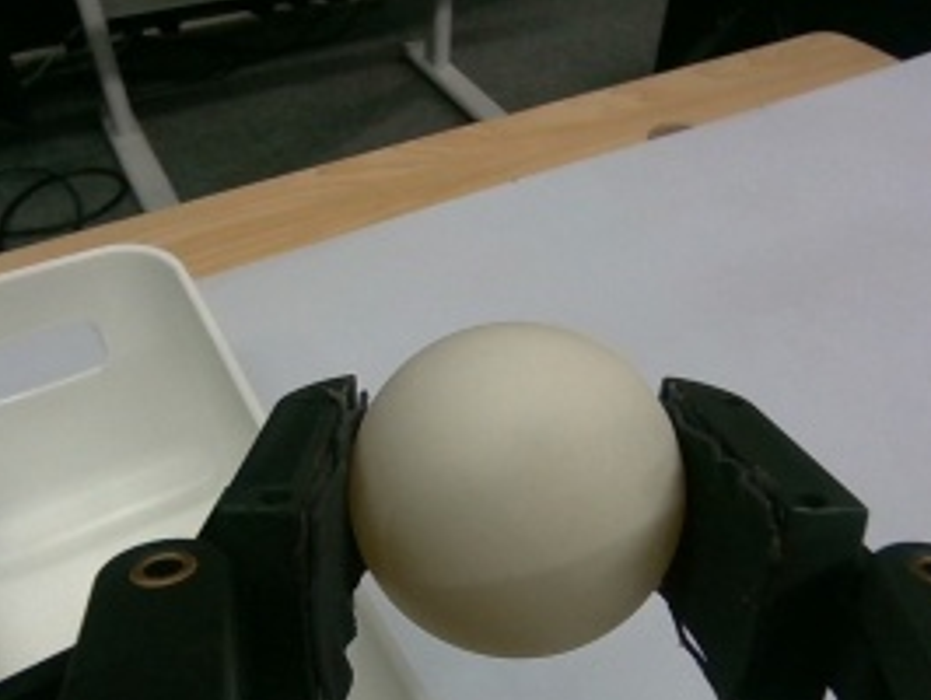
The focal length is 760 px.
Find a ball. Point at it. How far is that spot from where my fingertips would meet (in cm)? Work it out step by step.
Where the fingertips would meet: pixel (506, 461), depth ≈ 11.2 cm
Ball: pixel (516, 470), depth ≈ 8.3 cm
Ahead = object depth - fingertip depth = 8.3 - 11.2 = -2.9 cm
Right of the fingertips ≈ -0.2 cm
Down from the fingertips ≈ -0.1 cm
Distance = sqrt(ahead^2 + right^2 + down^2) = sqrt((-2.9)^2 + (-0.2)^2 + (-0.1)^2) = 2.9 cm
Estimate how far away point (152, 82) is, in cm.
177.3
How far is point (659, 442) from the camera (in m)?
0.09
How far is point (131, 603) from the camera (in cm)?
6.6
